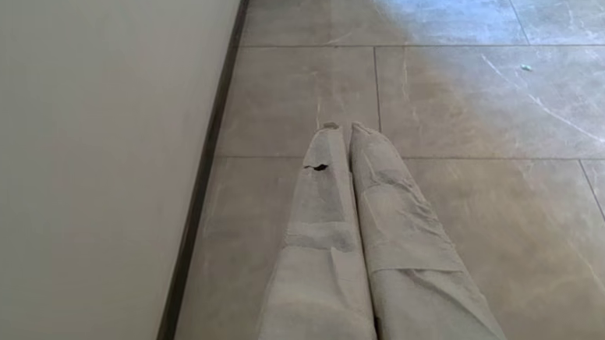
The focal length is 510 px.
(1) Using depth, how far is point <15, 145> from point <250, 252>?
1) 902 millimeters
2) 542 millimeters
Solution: 2
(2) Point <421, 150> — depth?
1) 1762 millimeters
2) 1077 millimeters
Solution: 2
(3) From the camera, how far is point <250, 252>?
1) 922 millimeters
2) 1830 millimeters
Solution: 1
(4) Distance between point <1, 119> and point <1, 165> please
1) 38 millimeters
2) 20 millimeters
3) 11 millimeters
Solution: 1
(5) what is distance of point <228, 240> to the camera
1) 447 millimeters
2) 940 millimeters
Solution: 2
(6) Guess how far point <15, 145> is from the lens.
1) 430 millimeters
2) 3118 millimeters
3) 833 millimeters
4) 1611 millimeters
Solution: 1
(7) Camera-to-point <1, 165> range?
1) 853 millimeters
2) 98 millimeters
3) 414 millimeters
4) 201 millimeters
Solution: 3
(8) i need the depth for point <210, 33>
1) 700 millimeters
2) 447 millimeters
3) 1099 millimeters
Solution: 3
